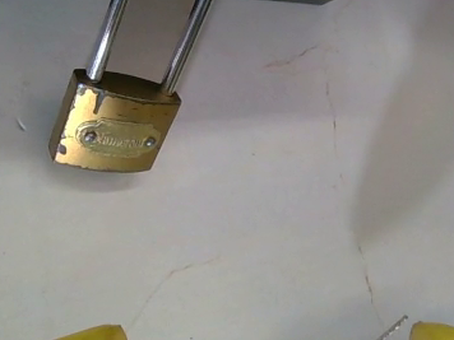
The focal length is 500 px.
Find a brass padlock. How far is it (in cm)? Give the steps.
Location: (115, 116)
Edges: (103, 24), (189, 53)
Size in pixels = √((189 - 103)² + (53 - 24)²) = 91 px
True size ≈ 2.4 cm
Depth = focal length × true size / size in pixels = 500 × 2.4 / 91 = 13.2 cm
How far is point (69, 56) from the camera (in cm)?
14.7
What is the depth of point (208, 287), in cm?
17.1
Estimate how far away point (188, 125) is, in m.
0.17
